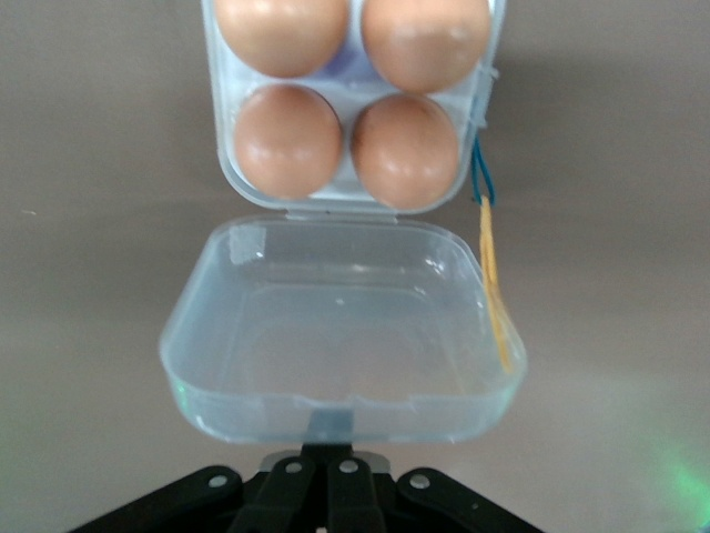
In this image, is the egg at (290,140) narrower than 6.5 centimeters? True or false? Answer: True
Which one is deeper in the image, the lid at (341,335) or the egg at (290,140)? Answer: Of the egg at (290,140) and the lid at (341,335), the one sitting further away is the lid.
